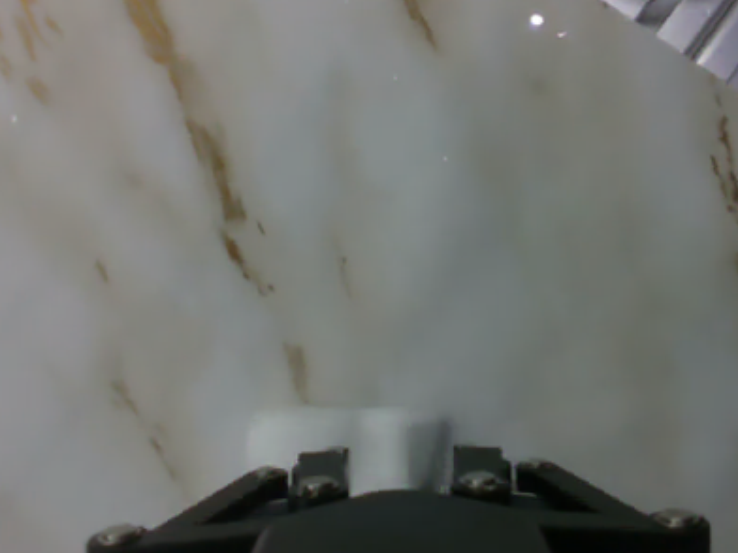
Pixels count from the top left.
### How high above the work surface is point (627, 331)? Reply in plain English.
Relative to the work surface, the height of point (627, 331) is 0.0 centimeters.

